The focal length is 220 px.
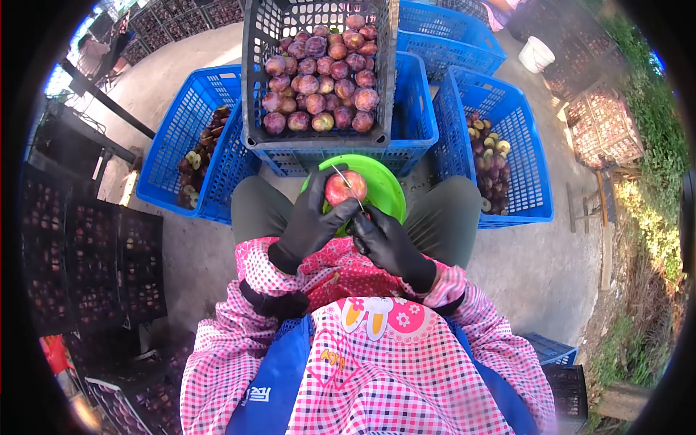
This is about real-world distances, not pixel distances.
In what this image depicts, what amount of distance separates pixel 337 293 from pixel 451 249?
24.6 centimetres

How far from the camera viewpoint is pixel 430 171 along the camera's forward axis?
0.834 metres

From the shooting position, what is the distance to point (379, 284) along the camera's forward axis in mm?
372

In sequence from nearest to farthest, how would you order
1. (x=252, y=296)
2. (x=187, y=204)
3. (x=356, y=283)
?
1. (x=252, y=296)
2. (x=356, y=283)
3. (x=187, y=204)

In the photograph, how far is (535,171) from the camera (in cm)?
59.4

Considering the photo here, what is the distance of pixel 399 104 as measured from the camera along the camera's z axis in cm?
79.8

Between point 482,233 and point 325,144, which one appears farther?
point 482,233

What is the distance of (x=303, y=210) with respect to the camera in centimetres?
28.9

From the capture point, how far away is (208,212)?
557mm

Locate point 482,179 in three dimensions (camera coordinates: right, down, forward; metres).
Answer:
(0.475, -0.169, 0.743)

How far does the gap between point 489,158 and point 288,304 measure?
807mm

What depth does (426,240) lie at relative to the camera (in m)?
0.440

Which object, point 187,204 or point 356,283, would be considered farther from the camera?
point 187,204

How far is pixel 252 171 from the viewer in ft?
2.516

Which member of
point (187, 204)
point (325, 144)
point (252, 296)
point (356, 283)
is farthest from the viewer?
point (187, 204)

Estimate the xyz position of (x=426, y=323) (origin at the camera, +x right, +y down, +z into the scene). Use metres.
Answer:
(0.088, 0.130, 0.260)

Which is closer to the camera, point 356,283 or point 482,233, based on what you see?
point 356,283

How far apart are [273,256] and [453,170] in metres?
0.593

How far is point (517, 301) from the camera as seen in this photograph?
2.565 ft

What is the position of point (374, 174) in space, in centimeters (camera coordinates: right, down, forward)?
(4.6, -13.9, 61.8)

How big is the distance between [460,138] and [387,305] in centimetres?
55.2

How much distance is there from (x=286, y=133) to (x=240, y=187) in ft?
0.626

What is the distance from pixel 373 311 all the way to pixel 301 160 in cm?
53.7
